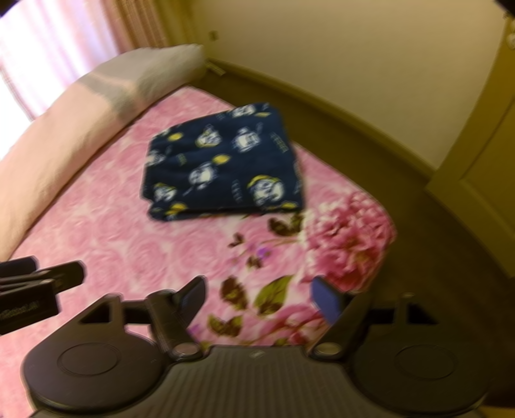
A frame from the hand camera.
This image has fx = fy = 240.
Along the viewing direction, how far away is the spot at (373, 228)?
16.2 inches
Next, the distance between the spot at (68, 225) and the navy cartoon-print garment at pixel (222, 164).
19.1 inches
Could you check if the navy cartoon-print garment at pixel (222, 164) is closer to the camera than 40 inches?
yes
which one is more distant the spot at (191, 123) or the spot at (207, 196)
the spot at (191, 123)
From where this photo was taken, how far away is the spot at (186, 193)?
17.6 inches
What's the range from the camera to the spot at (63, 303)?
16.6 inches
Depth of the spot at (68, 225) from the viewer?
21.2 inches
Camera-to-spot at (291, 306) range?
14.6 inches
